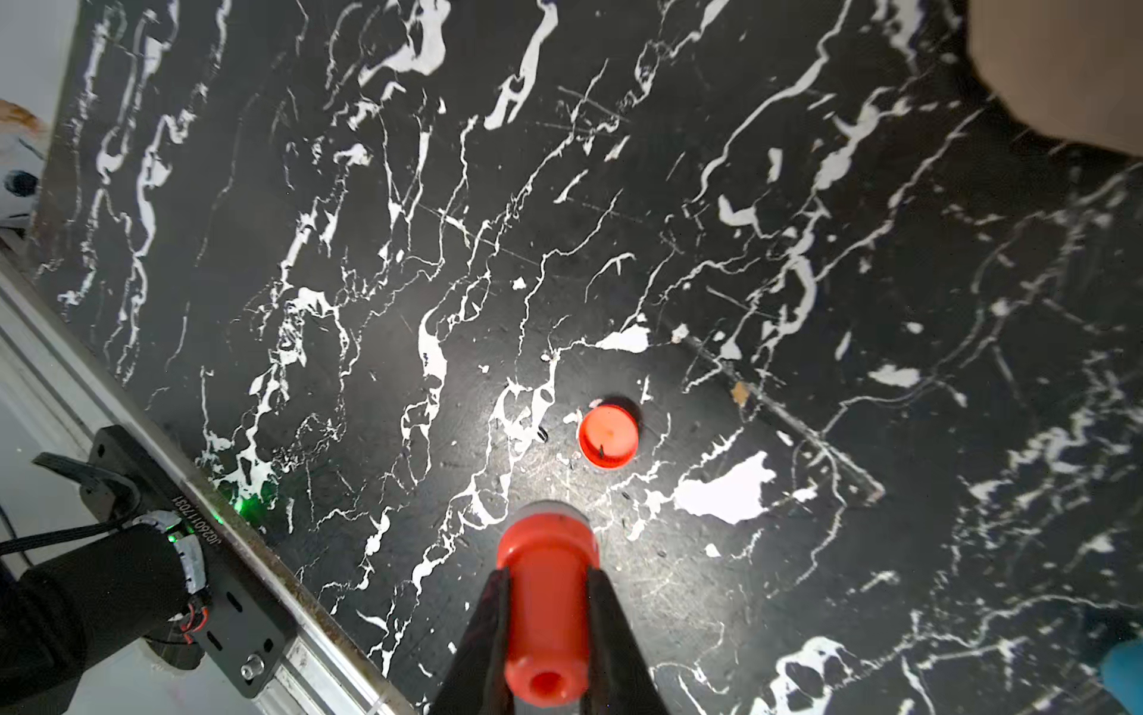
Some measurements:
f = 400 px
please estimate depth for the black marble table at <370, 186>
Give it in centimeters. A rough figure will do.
approx. 20 centimeters
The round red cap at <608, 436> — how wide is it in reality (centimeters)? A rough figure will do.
approx. 3 centimeters
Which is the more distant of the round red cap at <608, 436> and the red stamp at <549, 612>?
the round red cap
